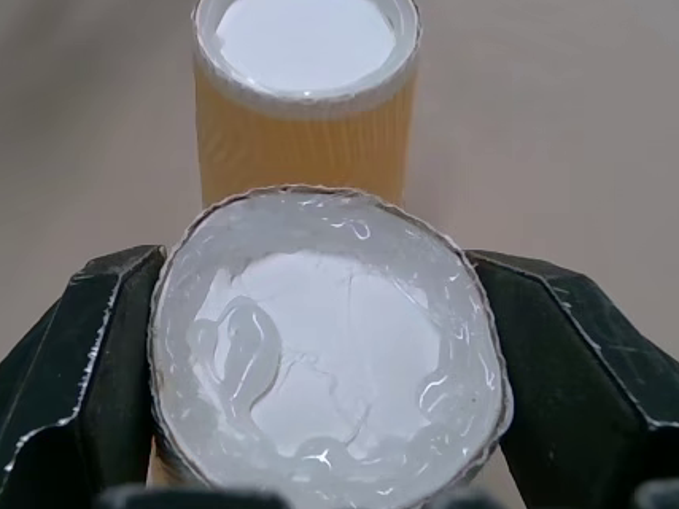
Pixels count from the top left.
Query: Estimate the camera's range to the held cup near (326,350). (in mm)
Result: approximately 87 millimetres
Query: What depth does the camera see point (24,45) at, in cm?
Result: approximately 24.5 centimetres
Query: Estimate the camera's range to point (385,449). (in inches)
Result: approximately 3.1 inches
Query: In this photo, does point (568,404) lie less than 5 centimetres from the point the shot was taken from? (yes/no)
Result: no
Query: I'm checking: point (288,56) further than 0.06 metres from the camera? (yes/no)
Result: yes
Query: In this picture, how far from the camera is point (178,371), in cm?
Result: approximately 8.1 centimetres
